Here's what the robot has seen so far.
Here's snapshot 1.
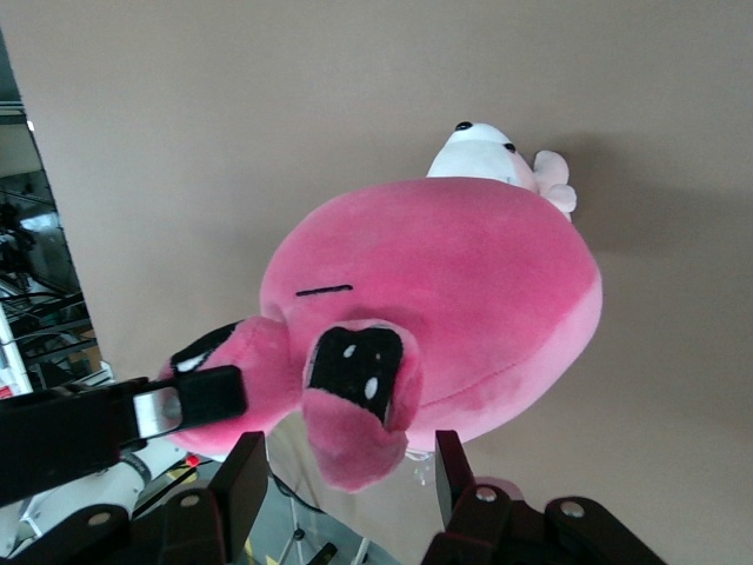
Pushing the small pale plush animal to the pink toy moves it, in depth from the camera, closer
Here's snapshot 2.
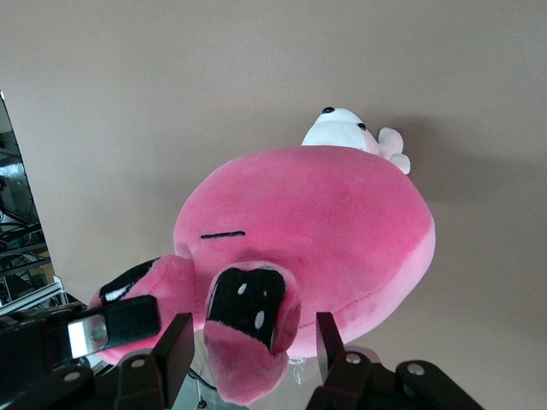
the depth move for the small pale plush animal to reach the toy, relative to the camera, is closer
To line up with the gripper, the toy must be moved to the left in this image.
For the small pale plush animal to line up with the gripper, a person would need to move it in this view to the left.
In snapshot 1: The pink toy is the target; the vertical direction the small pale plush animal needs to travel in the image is down.
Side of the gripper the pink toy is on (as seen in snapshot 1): right
